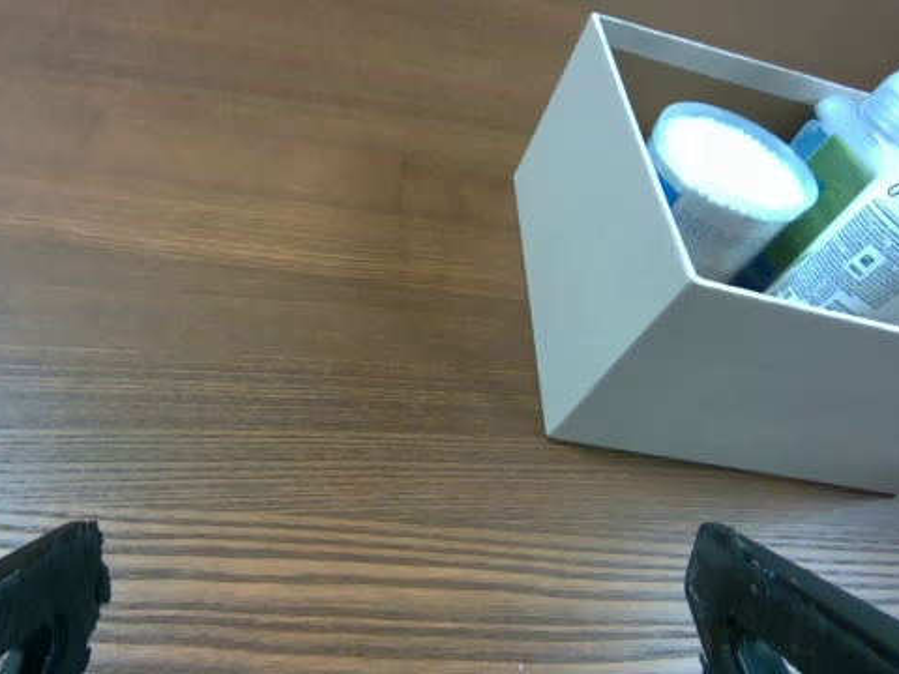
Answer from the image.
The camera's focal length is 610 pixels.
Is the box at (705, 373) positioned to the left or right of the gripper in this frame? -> right
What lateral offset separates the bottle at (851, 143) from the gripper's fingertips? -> 21.6 cm right
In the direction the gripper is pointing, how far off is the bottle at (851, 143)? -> 23.1 cm
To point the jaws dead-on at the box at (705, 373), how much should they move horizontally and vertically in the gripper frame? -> 10.9 cm right, 3.4 cm down
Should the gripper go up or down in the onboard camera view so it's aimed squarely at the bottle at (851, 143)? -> up
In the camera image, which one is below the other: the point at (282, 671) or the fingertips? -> the point at (282, 671)
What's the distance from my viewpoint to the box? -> 21.6 cm
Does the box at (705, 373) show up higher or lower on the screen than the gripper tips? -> higher
